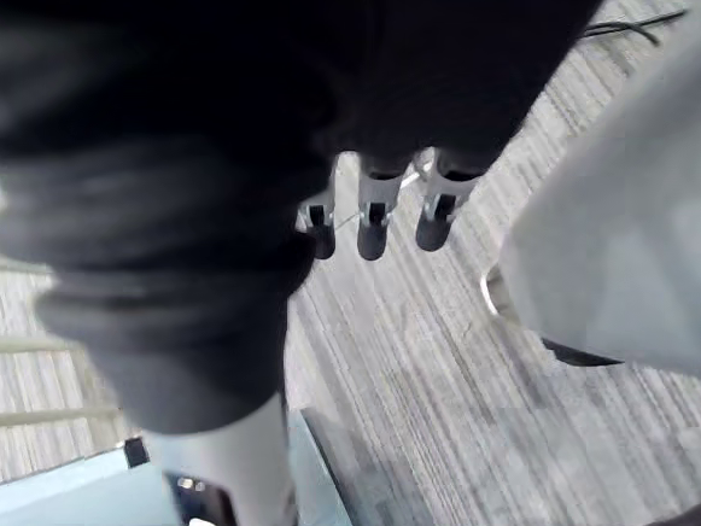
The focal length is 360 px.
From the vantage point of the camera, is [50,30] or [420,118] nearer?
[50,30]

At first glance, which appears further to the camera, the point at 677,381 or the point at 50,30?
the point at 677,381

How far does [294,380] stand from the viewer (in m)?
0.683

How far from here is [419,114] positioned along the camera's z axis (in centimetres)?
7.2

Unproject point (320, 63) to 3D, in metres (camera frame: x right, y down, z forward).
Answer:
(-0.004, -0.025, 0.047)

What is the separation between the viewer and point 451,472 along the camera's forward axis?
0.535 m

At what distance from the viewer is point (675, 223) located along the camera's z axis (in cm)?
13.3

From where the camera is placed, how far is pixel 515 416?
19.77 inches

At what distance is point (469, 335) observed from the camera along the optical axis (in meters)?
0.539

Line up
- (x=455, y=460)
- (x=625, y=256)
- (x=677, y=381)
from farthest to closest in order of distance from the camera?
(x=455, y=460), (x=677, y=381), (x=625, y=256)

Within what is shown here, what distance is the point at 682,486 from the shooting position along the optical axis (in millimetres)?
415

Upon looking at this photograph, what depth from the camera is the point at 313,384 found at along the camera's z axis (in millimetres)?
663

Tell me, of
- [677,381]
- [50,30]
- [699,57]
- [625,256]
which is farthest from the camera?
[677,381]

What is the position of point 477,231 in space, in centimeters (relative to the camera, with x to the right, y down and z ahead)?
(18.6, -4.7, 54.5)

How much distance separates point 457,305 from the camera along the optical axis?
21.67 inches

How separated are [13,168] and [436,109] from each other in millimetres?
65

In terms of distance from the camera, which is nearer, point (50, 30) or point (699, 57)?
point (50, 30)

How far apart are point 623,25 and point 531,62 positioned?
1.893 ft

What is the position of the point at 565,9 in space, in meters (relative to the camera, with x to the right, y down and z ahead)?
(0.033, -0.039, 0.060)

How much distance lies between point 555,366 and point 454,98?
516 millimetres

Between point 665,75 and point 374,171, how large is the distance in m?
0.109

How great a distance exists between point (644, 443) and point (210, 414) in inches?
22.41

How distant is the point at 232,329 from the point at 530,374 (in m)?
0.535
